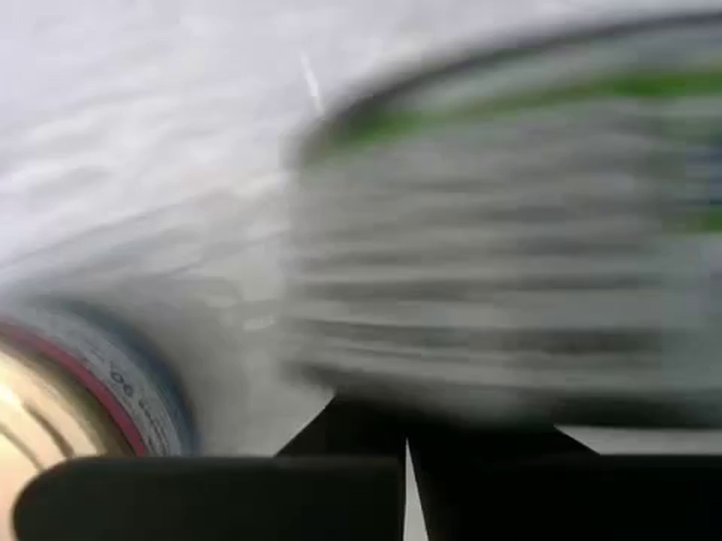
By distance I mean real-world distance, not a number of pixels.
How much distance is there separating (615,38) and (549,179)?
37 millimetres

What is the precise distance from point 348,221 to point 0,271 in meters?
0.085

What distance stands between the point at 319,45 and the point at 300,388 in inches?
3.22

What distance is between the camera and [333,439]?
0.199ft

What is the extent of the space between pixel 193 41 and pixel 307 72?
0.027m

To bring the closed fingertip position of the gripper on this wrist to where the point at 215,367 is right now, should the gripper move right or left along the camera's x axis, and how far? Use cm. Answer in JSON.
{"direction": "left", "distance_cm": 4.4}

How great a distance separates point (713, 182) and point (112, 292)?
0.490 feet

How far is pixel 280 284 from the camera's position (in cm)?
11.8

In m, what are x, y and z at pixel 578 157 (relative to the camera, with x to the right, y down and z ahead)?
(0.053, -0.028, 0.119)

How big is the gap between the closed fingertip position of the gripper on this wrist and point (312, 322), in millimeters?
23

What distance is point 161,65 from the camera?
11.1 cm

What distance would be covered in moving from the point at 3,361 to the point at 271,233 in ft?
0.192

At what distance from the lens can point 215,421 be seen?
0.121 meters

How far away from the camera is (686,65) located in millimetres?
119

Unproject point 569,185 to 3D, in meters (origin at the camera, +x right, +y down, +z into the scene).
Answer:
(0.051, -0.021, 0.119)

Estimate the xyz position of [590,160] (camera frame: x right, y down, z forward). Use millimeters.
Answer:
(56, -27, 119)

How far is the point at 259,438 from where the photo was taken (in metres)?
0.122

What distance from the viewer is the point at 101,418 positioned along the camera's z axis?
0.083 m

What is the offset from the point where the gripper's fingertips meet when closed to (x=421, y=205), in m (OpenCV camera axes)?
(0.006, -0.036, 0.009)

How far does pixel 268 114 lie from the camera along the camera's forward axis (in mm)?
114

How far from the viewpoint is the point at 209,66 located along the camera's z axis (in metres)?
0.112
